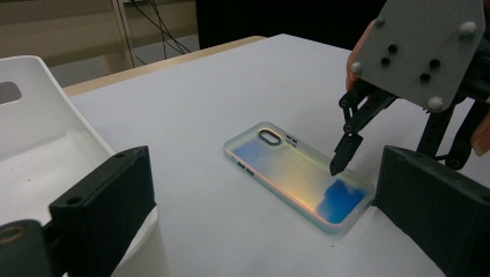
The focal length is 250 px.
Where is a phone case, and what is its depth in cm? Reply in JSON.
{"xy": [284, 164], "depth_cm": 26.4}
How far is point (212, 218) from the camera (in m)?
0.21
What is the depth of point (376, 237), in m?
0.20
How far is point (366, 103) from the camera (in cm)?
19.5
